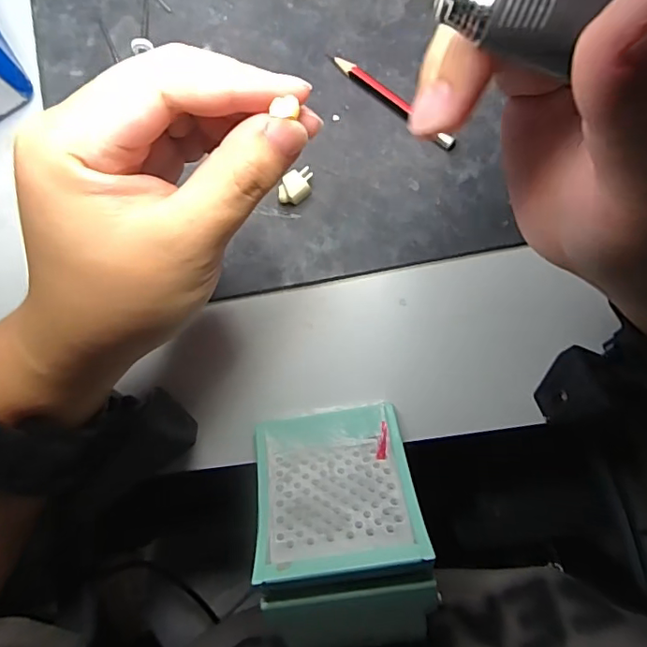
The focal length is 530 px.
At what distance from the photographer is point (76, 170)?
0.154 metres

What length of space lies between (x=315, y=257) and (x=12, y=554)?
0.213 metres

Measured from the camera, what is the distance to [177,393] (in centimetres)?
28.1

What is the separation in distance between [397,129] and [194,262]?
17.8 cm

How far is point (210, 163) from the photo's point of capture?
0.168 metres

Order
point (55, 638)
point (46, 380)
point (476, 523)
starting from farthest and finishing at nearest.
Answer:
point (476, 523)
point (55, 638)
point (46, 380)

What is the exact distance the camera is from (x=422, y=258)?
0.293 metres

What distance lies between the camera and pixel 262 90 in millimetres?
158

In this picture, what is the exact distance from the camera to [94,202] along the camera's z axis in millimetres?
159

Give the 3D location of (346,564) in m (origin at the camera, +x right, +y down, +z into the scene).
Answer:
(0.009, 0.098, 0.219)

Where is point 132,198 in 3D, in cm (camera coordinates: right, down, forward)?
(-6.1, -4.0, 16.6)

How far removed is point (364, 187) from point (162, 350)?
14.4 centimetres

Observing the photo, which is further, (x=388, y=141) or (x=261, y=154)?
(x=388, y=141)

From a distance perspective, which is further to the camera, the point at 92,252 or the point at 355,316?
the point at 355,316

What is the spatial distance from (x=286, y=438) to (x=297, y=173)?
14.4 cm

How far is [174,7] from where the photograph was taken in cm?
30.9

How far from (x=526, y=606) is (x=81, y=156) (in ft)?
0.973

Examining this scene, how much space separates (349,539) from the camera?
236 millimetres

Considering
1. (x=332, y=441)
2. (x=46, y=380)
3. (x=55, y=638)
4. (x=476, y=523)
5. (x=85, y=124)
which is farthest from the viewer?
(x=476, y=523)

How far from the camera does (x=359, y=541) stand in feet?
0.770

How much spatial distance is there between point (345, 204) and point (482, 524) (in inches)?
10.27

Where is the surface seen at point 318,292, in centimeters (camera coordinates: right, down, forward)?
(-0.3, -1.8, 29.6)

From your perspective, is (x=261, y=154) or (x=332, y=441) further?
(x=332, y=441)
